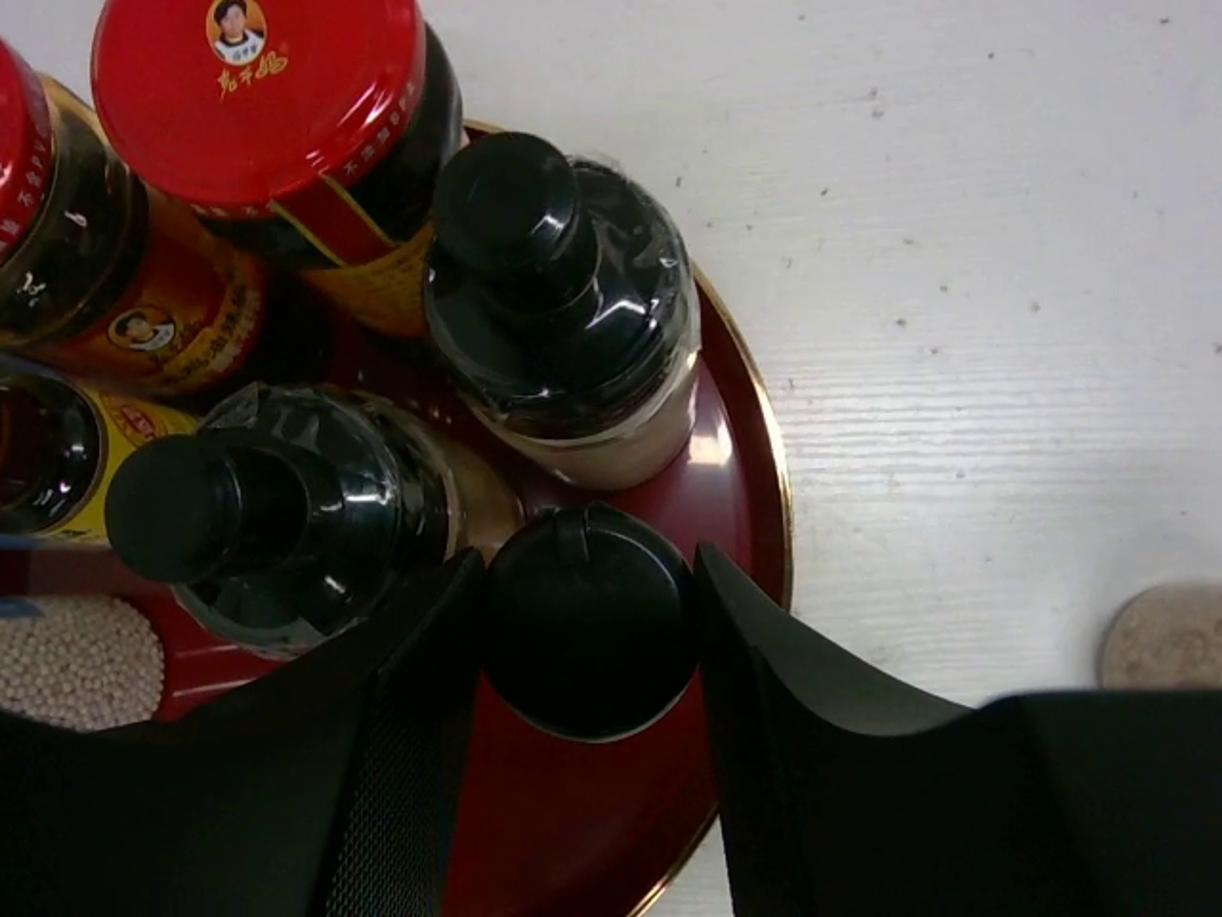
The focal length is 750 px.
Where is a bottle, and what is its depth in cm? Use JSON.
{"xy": [562, 306], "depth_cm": 14.0}
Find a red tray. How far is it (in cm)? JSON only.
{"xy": [569, 830], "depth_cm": 24.3}
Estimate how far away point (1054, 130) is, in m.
0.265
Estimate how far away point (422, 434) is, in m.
0.176
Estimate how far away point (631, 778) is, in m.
0.243
